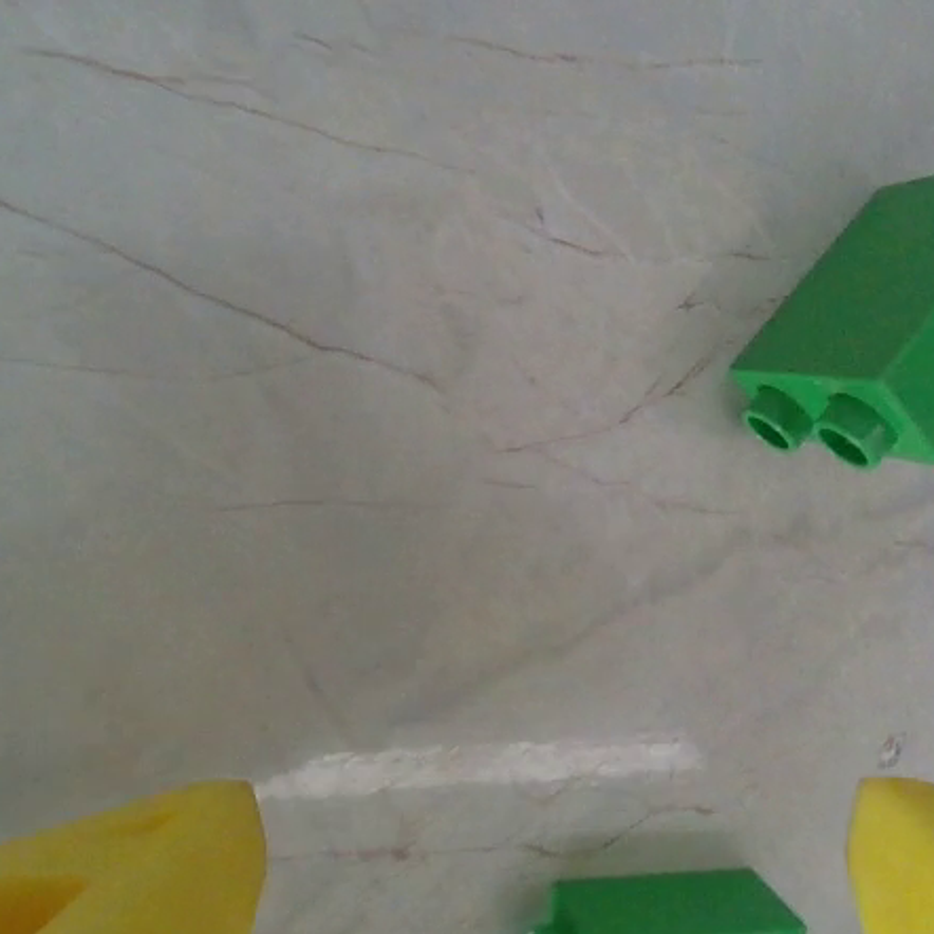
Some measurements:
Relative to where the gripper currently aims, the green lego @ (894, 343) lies forty millimetres right and forty-seven millimetres up.
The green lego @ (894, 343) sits ninety-seven millimetres from the camera.
